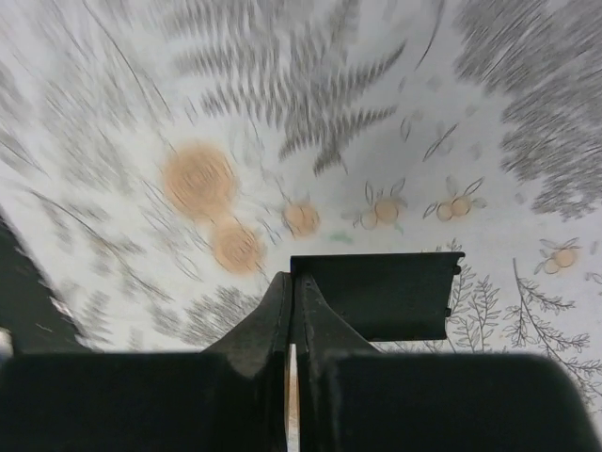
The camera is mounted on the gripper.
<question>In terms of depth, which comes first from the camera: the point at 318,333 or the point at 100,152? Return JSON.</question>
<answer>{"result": "point at 318,333"}</answer>
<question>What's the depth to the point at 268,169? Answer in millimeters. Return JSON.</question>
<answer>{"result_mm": 208}</answer>
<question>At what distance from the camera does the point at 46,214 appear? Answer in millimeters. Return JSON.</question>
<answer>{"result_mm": 226}</answer>
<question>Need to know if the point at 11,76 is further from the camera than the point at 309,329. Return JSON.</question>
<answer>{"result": true}</answer>
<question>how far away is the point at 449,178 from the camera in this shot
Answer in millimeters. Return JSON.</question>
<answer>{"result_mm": 202}</answer>
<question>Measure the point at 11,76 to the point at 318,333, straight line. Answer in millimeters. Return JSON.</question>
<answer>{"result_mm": 216}</answer>
